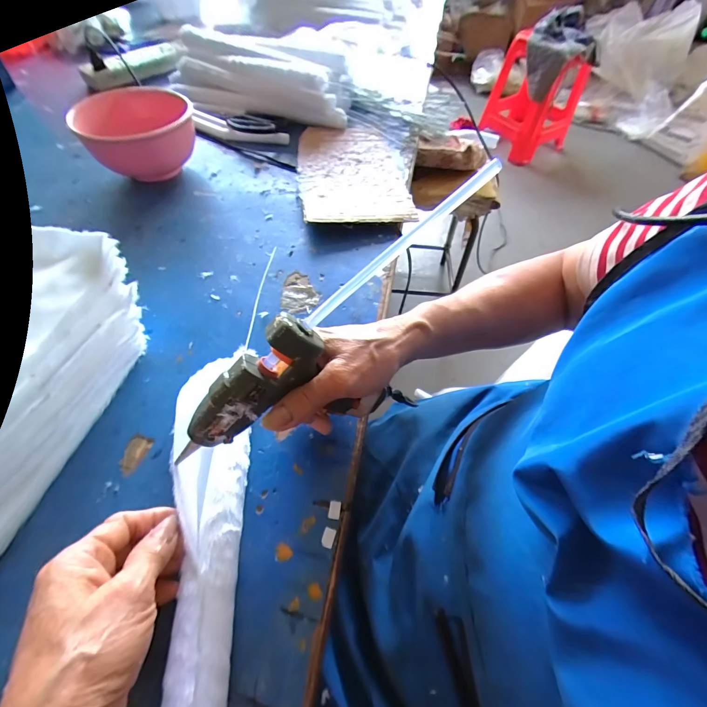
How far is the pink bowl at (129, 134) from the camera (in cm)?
47.6
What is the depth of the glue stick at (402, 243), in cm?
20.7
